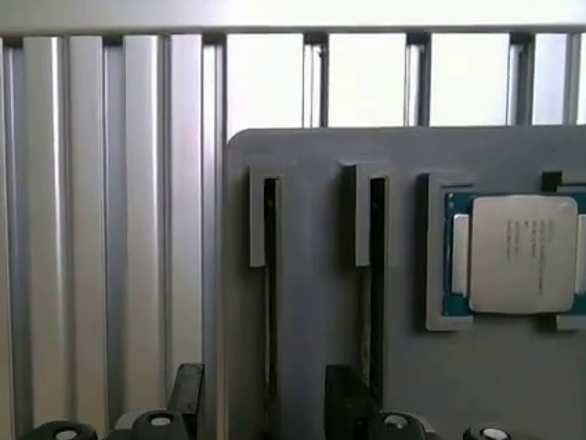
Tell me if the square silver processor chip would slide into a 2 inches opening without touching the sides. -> yes
